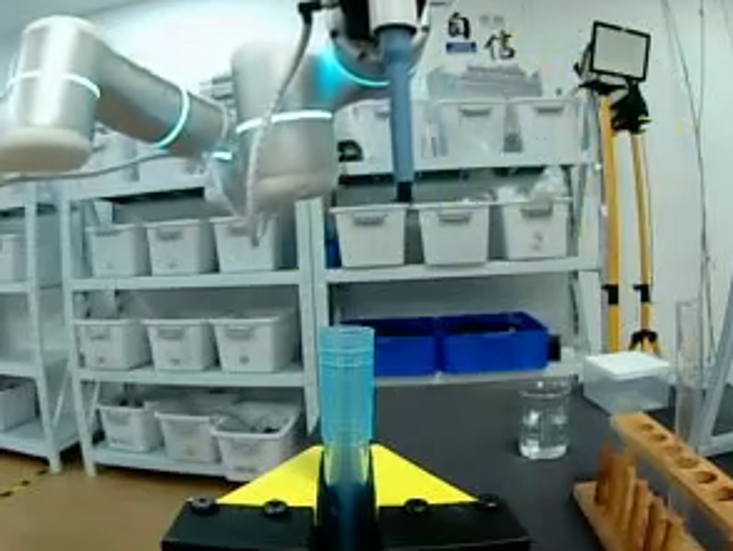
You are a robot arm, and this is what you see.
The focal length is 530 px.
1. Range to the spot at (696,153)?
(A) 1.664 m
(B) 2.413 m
(B)
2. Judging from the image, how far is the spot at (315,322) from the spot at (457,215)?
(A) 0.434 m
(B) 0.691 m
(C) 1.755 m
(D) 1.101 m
(B)
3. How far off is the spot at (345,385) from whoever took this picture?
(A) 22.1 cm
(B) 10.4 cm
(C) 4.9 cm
(B)
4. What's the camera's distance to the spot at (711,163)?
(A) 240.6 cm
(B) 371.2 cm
(A)
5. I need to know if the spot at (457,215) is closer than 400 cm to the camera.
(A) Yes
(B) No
(A)
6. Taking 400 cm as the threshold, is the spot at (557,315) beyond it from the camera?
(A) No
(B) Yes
(A)
